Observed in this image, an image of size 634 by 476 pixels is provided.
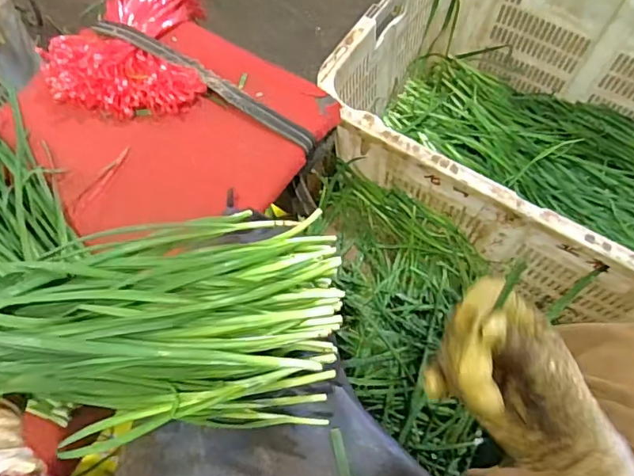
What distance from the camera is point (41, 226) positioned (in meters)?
0.566

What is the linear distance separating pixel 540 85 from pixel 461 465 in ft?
2.423

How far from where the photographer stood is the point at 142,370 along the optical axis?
1.151ft

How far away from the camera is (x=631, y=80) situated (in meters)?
0.887

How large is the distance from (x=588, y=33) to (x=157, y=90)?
2.387 feet

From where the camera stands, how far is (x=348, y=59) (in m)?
0.734

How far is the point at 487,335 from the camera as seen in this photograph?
0.271 m

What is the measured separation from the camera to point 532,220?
59.8cm

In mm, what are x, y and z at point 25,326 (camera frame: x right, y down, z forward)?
(-187, 57, 338)

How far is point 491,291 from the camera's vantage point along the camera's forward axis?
10.96 inches

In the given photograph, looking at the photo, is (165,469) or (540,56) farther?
(540,56)

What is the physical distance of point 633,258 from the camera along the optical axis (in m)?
0.578

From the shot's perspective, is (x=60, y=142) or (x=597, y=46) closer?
(x=60, y=142)

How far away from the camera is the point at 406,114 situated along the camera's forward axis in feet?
3.204

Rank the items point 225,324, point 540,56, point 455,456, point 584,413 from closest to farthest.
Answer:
1. point 584,413
2. point 225,324
3. point 455,456
4. point 540,56

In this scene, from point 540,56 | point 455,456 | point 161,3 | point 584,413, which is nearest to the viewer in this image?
point 584,413

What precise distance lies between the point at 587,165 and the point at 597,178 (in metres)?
0.031

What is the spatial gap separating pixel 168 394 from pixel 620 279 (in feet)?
1.921

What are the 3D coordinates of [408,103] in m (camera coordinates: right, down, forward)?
(0.182, -0.266, 0.982)

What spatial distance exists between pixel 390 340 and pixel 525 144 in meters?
0.522

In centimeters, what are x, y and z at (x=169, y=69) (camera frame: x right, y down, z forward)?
(-18.0, -20.9, 62.7)

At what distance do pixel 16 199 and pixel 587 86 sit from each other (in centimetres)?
95.5

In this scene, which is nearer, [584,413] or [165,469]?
[584,413]
